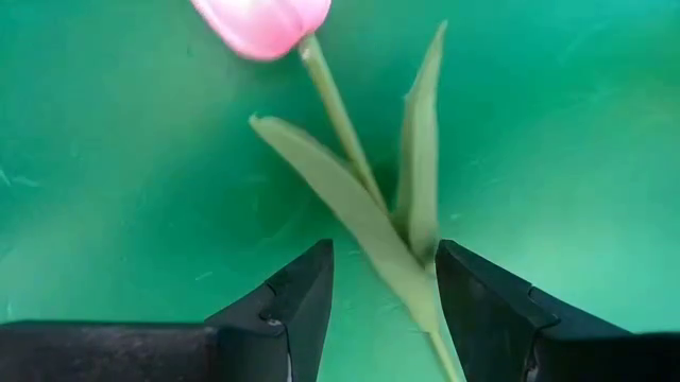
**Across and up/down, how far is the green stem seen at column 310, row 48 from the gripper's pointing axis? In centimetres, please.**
Go 2.0 centimetres left and 6.2 centimetres up.

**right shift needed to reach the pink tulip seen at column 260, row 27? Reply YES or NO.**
NO

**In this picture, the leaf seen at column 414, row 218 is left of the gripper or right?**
My answer: right.

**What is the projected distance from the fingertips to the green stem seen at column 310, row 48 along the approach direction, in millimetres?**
18 millimetres forward.

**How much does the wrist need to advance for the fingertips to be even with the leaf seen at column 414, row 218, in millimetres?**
Still 11 millimetres.

